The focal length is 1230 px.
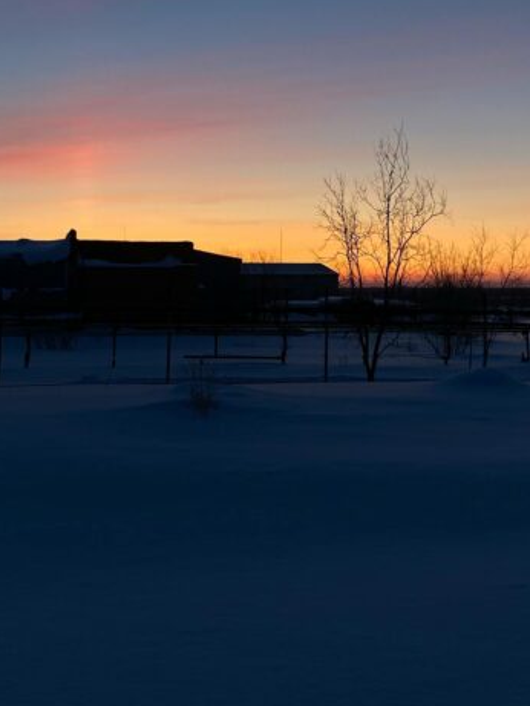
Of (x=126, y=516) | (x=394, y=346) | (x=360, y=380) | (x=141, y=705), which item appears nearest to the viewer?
(x=141, y=705)

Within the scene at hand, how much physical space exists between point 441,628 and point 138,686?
210cm

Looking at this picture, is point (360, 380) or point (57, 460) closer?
point (57, 460)

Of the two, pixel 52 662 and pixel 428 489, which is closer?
pixel 52 662

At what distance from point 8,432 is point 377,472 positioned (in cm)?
469

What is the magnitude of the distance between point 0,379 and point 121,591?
59.6ft

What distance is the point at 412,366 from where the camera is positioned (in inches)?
1405

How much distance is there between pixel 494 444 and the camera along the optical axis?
610 inches

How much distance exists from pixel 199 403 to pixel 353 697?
1075 centimetres

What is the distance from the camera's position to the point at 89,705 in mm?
6566

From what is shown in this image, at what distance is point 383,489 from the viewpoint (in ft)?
40.9

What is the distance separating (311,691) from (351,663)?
53cm

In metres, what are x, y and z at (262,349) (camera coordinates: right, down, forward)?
(-0.08, -0.12, 43.00)

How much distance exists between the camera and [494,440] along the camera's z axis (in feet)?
52.3

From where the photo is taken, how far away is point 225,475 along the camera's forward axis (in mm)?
12782

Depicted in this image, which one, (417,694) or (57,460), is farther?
(57,460)

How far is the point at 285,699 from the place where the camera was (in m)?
6.62

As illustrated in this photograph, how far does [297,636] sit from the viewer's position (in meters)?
7.79

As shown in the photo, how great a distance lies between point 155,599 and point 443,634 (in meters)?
2.13

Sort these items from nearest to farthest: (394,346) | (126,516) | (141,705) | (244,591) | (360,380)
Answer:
(141,705) → (244,591) → (126,516) → (360,380) → (394,346)

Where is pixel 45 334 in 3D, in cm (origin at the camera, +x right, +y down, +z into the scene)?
(-782, -67, 4397)

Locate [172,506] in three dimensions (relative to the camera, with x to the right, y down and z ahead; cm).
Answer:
(-87, 144, 1183)

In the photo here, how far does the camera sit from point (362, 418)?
17655 millimetres
